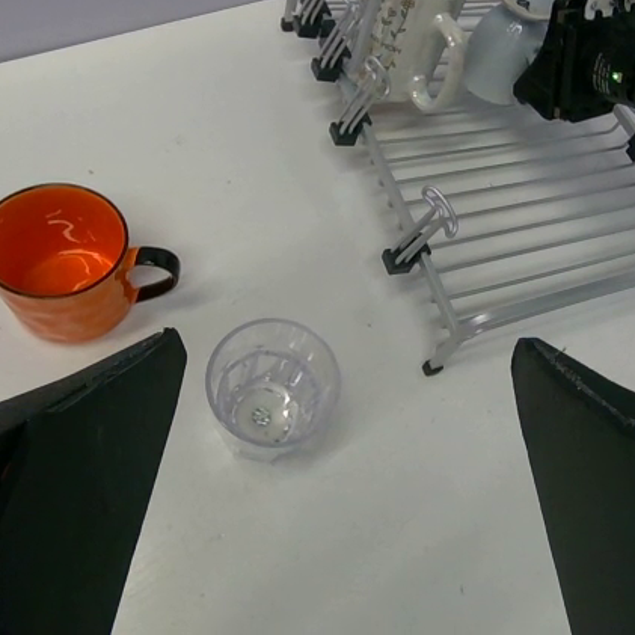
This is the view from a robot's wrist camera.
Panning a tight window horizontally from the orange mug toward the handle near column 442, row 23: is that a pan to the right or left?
Right
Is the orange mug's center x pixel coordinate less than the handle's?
Yes
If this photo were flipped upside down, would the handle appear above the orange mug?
No
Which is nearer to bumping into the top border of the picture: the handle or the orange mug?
The handle
